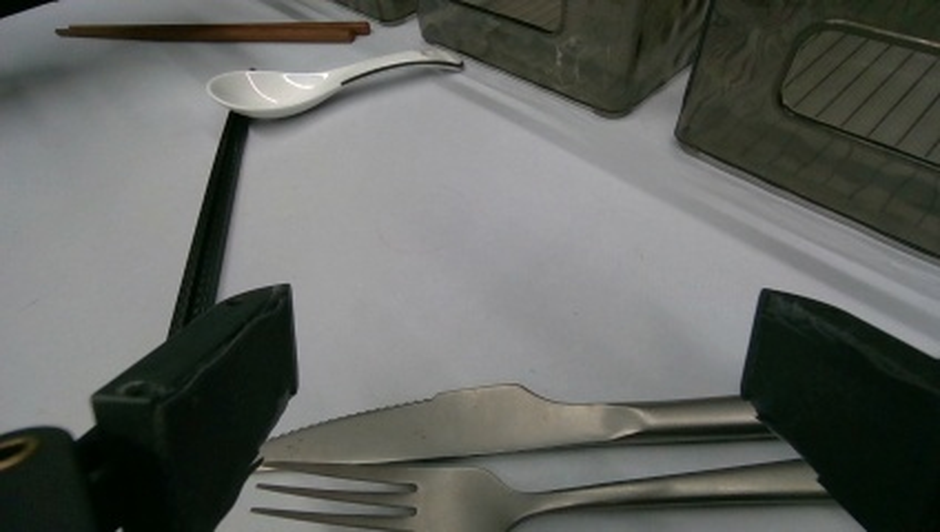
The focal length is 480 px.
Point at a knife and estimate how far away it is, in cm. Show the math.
Pixel: (488, 420)
Edges: (511, 383), (515, 450)
Span in the image = √((515 - 511)² + (450 - 383)²) = 67 px
Real span ≈ 1.9 cm
Depth = focal length × real span / span in the image = 480 × 1.9 / 67 = 13.6 cm
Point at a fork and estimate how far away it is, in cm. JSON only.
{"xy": [455, 499], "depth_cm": 12.7}
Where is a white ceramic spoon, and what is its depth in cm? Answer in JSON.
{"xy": [264, 94], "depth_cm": 25.8}
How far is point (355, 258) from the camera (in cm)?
18.9
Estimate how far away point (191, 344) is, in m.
0.066
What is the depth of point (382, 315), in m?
0.170
